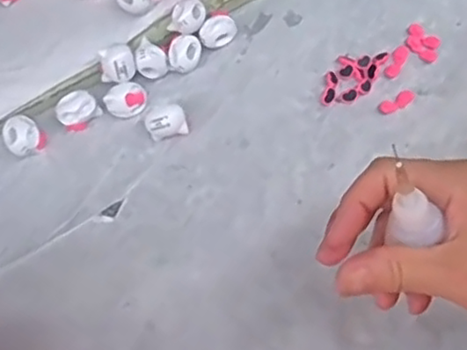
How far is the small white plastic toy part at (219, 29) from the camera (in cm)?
44.3
